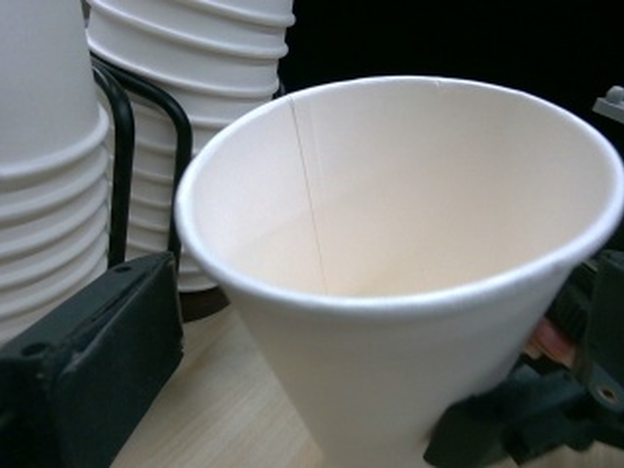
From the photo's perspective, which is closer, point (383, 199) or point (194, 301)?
point (383, 199)

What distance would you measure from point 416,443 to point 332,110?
0.091 meters

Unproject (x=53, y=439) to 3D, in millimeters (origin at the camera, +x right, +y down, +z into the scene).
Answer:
(-34, 27, 58)

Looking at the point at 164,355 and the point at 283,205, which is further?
the point at 283,205

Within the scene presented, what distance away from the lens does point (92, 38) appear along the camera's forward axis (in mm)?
180

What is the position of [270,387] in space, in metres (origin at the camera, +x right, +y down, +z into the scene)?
(-0.022, 0.081, 0.225)

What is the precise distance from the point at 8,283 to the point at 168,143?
0.264ft

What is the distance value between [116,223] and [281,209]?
0.093 m

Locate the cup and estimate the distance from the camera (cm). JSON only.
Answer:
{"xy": [396, 244], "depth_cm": 13.7}

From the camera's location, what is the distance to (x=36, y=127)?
120mm

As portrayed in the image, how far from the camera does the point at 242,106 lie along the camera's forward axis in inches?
7.56

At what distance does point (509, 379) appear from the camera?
0.104 meters

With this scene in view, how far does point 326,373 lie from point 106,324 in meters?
0.036

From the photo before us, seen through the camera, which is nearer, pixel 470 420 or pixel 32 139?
pixel 470 420

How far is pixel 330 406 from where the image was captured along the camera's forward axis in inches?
3.43

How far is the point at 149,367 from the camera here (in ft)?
0.255

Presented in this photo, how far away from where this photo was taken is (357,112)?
0.114 m

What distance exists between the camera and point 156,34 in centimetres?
16.3
